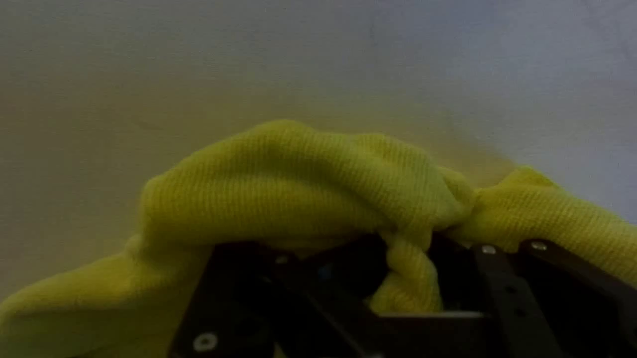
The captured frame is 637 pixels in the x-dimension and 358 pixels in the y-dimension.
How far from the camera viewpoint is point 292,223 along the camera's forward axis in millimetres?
116

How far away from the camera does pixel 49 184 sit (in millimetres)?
158

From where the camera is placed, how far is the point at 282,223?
4.52 inches

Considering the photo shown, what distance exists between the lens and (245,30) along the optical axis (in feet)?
0.477

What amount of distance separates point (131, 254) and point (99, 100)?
0.068 m

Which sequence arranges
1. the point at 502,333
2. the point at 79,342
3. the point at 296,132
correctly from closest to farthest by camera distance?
the point at 502,333 < the point at 296,132 < the point at 79,342

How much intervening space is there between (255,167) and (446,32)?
96mm

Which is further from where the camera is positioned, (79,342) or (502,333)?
(79,342)

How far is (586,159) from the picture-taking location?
161 mm

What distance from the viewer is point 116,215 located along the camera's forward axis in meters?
0.161

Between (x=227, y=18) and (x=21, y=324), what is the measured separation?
0.439 ft

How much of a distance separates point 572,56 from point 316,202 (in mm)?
125

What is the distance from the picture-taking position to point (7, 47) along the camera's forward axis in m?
0.145

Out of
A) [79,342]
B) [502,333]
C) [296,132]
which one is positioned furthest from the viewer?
[79,342]

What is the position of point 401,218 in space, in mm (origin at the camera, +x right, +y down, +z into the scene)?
(25, 12, 114)

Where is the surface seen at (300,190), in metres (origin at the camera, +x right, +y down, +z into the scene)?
(-0.006, 0.003, 0.115)

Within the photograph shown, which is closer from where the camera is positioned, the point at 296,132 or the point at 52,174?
the point at 296,132

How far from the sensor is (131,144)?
0.155m

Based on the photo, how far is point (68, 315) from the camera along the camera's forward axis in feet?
0.421

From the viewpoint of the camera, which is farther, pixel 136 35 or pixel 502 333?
pixel 136 35

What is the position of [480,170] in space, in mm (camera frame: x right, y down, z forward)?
(71, -5, 161)

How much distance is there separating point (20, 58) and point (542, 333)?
0.652 ft

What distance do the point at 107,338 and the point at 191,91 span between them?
10.2 centimetres
